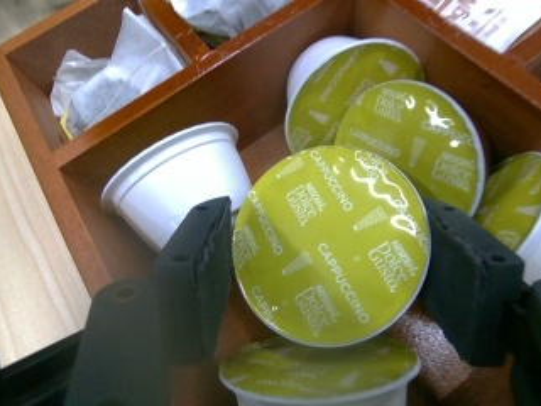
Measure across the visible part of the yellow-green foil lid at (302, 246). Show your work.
Actual size ~ 4.6 cm
Edges: (234, 246), (428, 246)
Apparent size = 428 - 234 = 194 px
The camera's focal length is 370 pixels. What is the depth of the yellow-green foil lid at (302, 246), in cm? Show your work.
Depth = focal length * actual size / apparent size = 370 * 4.6 / 194 = 8.8 cm
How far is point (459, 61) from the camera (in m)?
0.113
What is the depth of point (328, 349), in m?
0.086
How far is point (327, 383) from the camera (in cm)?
8.3
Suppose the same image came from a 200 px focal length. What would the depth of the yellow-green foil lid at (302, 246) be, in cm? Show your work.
Depth = focal length * actual size / apparent size = 200 * 4.6 / 194 = 4.7 cm
